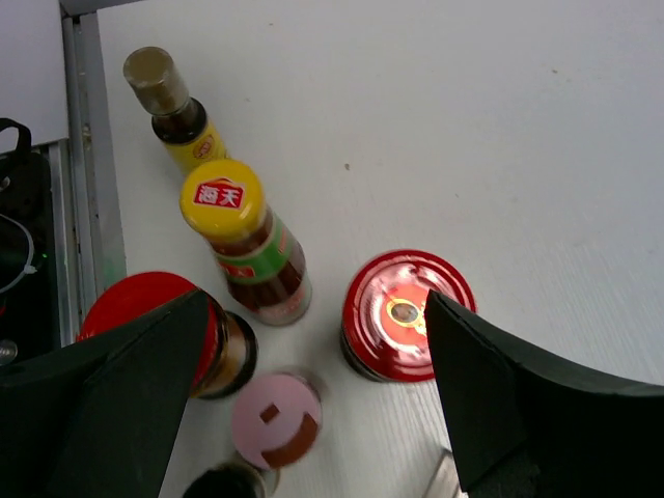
whether the spot at (201,87) is farther from the viewer than the spot at (243,369)
Write 1 for yes and 0 for no.
Answer:
1
whether the spot at (107,444) is farther from the viewer than the spot at (525,263)
Write 1 for yes and 0 for no.
Answer:
0
Give the depth of the spot at (530,221) relative to the camera.
Answer:
I'd say 353 millimeters.
Need depth of the spot at (630,130) from the camera.
Answer:
380 millimeters from the camera.
Depth reading at the spot at (248,150)?
Answer:
That's 375 millimeters.
